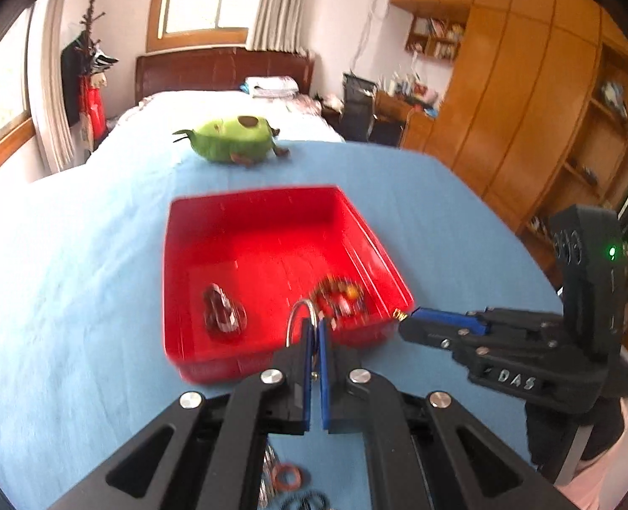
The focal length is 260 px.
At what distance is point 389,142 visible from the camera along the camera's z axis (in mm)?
2177

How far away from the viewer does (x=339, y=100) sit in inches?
91.29

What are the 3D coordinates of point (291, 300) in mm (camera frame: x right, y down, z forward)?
(-27, 55, 307)

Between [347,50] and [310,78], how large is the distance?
1.943 feet

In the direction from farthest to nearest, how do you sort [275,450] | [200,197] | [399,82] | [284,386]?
[399,82] > [200,197] > [275,450] > [284,386]

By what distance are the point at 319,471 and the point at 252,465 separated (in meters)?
0.199

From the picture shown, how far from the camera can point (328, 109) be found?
2.304 metres

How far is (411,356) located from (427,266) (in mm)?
173

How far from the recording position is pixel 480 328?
0.149 m

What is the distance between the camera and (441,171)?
2.379ft

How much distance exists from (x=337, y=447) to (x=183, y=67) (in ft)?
9.148

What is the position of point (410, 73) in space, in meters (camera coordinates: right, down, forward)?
(1.155, -2.202, 2.398)

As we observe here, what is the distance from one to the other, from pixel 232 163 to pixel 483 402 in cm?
61.3

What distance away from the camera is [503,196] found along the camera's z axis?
4.523 feet

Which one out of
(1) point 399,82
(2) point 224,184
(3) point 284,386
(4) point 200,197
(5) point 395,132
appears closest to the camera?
(3) point 284,386

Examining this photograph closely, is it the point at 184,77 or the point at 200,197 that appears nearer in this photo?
the point at 200,197

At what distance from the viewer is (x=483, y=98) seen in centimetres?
129.0

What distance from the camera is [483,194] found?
5.033 feet

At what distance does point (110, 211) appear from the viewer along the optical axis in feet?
1.168

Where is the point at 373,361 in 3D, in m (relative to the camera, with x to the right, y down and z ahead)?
(0.067, 0.119, 0.269)

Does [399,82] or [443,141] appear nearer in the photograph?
[443,141]

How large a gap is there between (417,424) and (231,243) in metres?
0.337

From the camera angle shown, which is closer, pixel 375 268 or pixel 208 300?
pixel 208 300
